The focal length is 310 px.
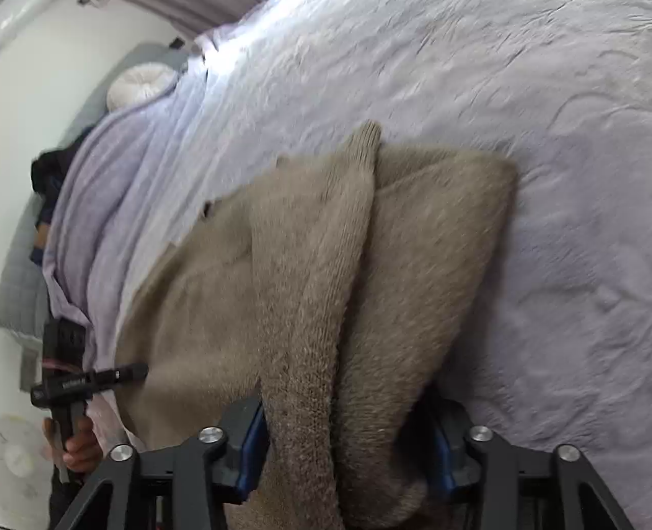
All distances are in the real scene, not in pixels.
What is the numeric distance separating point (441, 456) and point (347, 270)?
0.06 meters

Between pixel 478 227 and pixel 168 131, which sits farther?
pixel 168 131

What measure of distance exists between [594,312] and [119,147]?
44.04 inches

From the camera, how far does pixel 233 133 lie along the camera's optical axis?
0.44 meters

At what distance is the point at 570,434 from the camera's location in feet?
0.21

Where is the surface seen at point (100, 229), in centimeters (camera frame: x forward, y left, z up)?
(74.3, 66.6, 12.2)

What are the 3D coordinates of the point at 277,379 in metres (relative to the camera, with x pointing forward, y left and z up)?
(0.090, 0.015, -0.035)

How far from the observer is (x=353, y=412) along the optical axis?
0.08 m

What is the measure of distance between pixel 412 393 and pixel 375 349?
0.02 metres

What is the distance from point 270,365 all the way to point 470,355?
0.225ft

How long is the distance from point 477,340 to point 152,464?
0.11 meters

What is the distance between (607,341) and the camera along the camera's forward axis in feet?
0.21

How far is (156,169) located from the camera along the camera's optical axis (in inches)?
30.66

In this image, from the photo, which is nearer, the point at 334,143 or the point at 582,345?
the point at 582,345

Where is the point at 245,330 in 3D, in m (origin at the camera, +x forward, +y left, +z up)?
(0.177, 0.048, -0.038)

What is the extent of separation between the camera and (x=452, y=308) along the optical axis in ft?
0.29

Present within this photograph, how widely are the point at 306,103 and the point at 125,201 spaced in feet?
2.41

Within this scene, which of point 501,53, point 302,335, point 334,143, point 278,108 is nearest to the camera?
point 302,335

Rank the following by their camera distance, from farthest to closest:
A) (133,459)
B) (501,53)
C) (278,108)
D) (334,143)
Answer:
1. (278,108)
2. (334,143)
3. (501,53)
4. (133,459)

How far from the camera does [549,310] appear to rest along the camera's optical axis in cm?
8.4

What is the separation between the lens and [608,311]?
69 mm

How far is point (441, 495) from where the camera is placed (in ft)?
0.19

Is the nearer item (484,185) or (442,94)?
(484,185)
